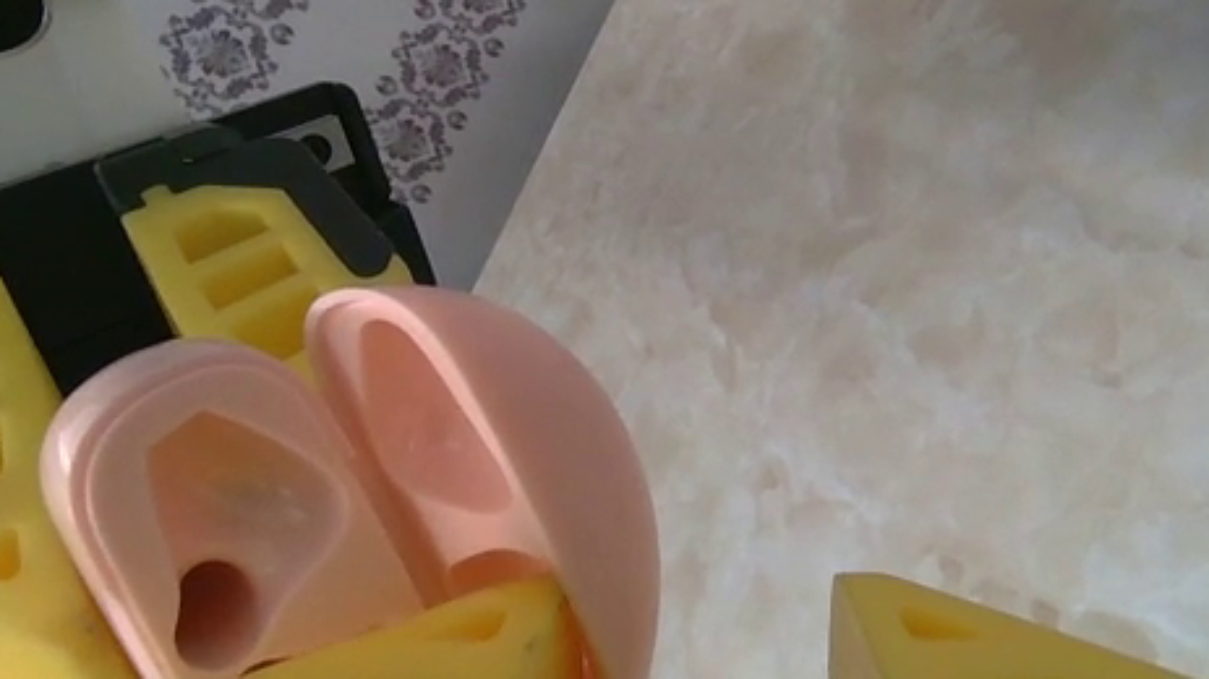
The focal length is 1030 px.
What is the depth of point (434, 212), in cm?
76.1
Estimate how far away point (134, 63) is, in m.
0.16
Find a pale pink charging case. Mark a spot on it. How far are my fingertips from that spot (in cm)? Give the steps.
Where the fingertips would meet: pixel (709, 623), depth: about 9.3 cm
Pale pink charging case: pixel (246, 518), depth: about 9.1 cm
Ahead = object depth - fingertip depth = 9.1 - 9.3 = -0.2 cm
Right of the fingertips: about -4.1 cm
Down from the fingertips: about -1.0 cm
Straight-line distance = sqrt(ahead^2 + right^2 + down^2) = sqrt((-0.2)^2 + (-4.1)^2 + (-1.0)^2) = 4.2 cm
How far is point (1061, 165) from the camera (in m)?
0.35
